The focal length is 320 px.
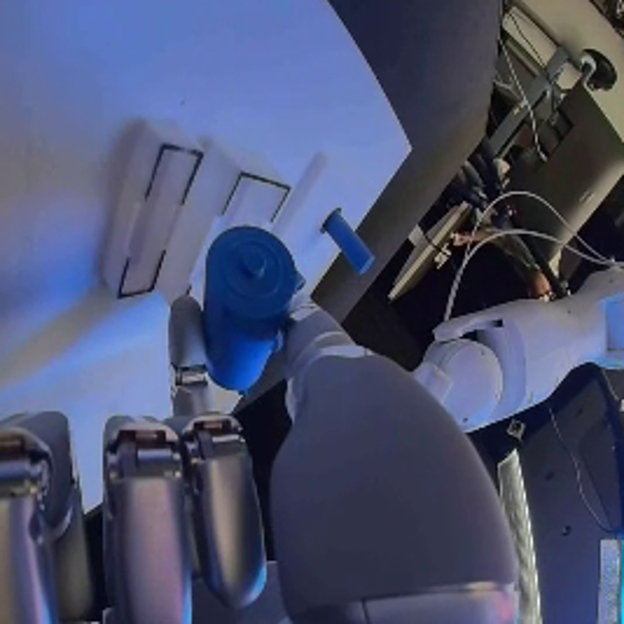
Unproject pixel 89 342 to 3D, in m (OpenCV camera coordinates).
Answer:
(-0.105, 0.008, 0.126)

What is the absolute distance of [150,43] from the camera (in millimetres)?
75

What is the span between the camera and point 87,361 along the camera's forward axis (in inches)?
5.18

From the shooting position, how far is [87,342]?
4.93 inches

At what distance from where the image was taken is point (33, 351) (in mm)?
98

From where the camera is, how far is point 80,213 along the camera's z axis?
0.088 metres

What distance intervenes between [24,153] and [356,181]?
0.753 ft

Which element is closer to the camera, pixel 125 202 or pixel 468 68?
pixel 125 202

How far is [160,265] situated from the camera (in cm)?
12.1

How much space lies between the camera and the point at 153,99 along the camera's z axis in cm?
8.7

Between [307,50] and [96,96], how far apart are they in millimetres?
90

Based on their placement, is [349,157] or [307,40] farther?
[349,157]

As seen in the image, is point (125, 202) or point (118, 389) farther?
point (118, 389)

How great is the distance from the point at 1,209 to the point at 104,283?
0.181ft

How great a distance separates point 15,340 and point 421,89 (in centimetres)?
30.8

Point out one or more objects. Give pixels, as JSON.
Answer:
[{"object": "blue cylinder", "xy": [251, 276]}]

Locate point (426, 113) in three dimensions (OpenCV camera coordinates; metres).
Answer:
(0.115, -0.159, 0.290)

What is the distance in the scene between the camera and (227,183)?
0.118 metres
